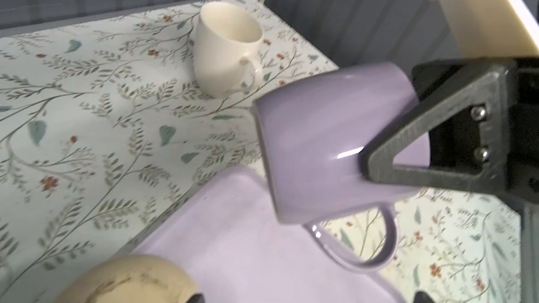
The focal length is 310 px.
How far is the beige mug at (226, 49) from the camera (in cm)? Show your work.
Physical span: about 8.2 cm
Opposite edges: (193, 48), (258, 50)
Span in pixels = sqrt((258 - 193)^2 + (50 - 48)^2) = 65 px
Distance = focal length * physical span / span in pixels = 310 * 8.2 / 65 = 39.1 cm
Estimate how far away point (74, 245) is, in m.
0.261
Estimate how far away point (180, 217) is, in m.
0.307
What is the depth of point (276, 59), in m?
0.565
